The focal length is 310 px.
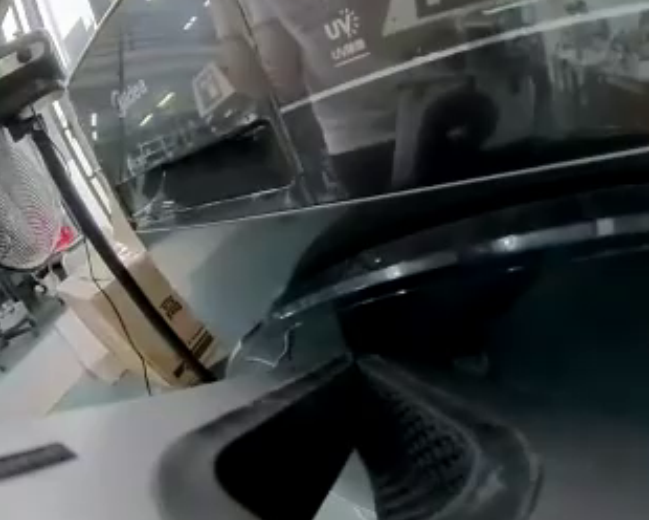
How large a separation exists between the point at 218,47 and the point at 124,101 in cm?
9.2

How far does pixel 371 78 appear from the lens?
0.287 feet

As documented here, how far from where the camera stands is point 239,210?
0.524 feet

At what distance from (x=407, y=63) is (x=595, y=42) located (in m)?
0.055

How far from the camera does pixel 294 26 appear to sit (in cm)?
8.7

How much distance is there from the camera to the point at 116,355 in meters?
1.224

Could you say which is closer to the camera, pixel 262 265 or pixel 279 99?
pixel 279 99

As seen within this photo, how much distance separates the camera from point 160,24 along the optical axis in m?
0.111

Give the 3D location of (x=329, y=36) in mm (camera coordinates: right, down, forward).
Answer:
(0, -70, 84)

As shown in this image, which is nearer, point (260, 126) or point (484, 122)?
point (484, 122)

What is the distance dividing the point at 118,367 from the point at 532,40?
1.718 metres

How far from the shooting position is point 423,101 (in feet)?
0.279

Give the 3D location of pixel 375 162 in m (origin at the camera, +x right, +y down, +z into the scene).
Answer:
(0.018, -0.034, 0.106)

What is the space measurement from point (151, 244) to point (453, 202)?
0.237 meters

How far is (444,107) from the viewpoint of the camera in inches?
3.28

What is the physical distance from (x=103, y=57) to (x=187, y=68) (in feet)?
0.270

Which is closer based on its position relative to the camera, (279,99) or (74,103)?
(279,99)

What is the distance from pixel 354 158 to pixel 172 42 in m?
0.099

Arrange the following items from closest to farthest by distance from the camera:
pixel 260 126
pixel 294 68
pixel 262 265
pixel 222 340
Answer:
1. pixel 294 68
2. pixel 260 126
3. pixel 262 265
4. pixel 222 340

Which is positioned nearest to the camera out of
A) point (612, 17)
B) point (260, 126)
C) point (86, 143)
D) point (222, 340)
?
point (612, 17)

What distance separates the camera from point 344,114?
0.327 ft

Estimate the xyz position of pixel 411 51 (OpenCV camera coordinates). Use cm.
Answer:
(2.5, -6.0, 7.7)

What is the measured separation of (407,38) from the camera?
0.075m
